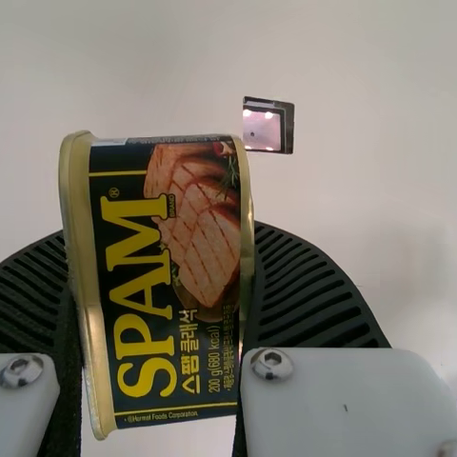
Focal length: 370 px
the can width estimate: 4.7 centimeters.
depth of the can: 9.7 centimeters.
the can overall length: 8.0 centimeters.
